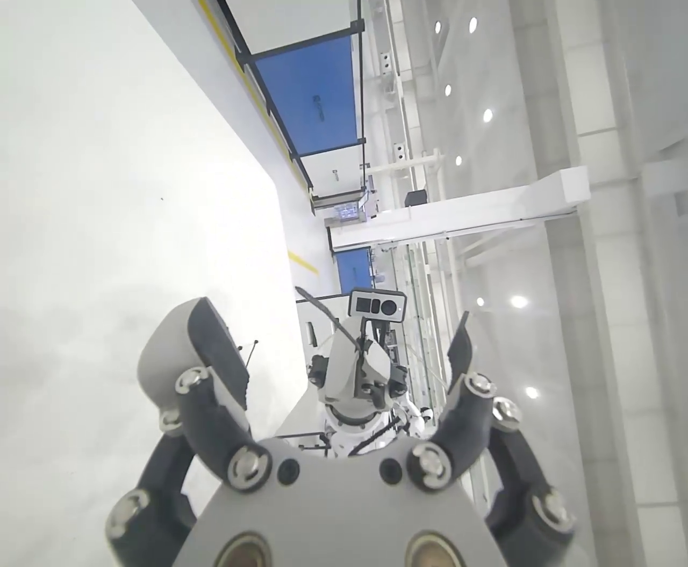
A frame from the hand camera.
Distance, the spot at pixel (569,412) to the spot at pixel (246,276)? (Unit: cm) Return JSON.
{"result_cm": 364.9}
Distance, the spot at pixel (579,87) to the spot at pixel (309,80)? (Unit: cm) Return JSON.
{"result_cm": 224.0}
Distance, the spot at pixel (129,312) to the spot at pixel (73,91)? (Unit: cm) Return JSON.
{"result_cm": 18.2}
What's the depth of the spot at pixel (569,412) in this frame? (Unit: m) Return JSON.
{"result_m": 2.566}
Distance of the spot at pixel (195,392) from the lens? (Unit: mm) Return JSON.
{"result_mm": 68}
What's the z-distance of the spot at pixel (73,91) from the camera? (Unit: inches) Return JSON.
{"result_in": 7.0}
